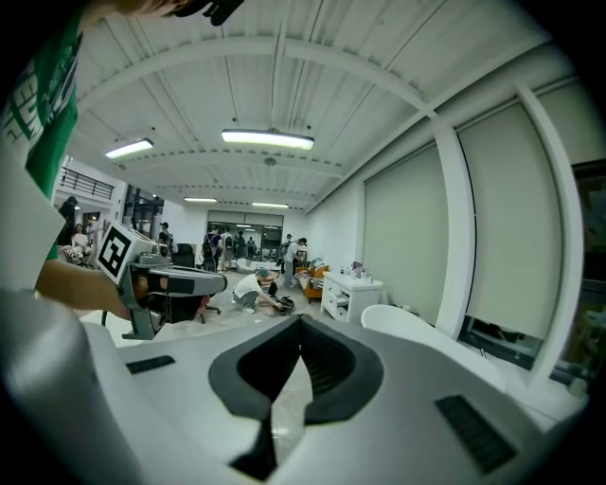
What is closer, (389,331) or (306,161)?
(389,331)

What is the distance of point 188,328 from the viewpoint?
1511 millimetres

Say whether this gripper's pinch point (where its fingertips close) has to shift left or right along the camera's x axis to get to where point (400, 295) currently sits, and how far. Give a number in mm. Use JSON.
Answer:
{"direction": "right", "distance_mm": 1307}

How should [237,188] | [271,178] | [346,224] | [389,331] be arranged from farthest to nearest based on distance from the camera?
[237,188], [271,178], [346,224], [389,331]

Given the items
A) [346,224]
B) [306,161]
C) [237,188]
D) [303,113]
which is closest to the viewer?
[303,113]

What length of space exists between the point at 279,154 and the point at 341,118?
1329 millimetres

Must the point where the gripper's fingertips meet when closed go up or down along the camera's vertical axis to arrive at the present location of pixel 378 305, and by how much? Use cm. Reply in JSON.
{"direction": "down", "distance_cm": 57.3}

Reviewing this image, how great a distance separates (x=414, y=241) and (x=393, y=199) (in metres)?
0.726

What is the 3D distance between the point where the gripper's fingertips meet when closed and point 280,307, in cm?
242.9

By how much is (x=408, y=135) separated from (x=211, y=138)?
9.486ft

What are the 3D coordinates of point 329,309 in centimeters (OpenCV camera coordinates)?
(45.8, 106.6, 222.2)

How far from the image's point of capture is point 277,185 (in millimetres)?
3904

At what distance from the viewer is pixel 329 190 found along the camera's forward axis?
3547 millimetres

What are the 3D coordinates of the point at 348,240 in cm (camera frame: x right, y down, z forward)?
(93.4, -9.5, 277.7)

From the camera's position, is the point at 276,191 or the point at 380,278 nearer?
the point at 380,278

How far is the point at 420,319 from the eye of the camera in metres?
1.053

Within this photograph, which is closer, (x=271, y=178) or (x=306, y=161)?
(x=306, y=161)

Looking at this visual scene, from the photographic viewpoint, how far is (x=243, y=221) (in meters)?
4.694

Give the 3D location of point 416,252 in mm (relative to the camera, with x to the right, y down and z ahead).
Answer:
(1380, 91, 1461)

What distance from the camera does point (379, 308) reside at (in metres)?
1.288

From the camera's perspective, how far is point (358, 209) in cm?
252.0

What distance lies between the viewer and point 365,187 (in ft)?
8.367

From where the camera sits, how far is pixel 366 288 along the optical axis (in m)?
1.704

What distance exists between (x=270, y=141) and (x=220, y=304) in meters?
2.916

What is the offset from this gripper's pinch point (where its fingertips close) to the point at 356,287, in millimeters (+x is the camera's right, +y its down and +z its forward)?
(679, 476, 1563)

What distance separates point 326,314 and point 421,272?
1.778 metres

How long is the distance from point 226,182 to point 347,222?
3.443 meters
